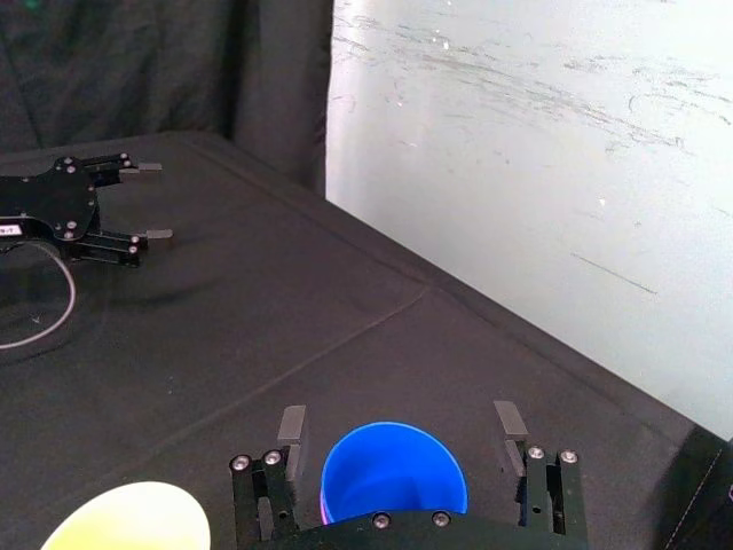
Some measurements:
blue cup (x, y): (393, 473)
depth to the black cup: Not found
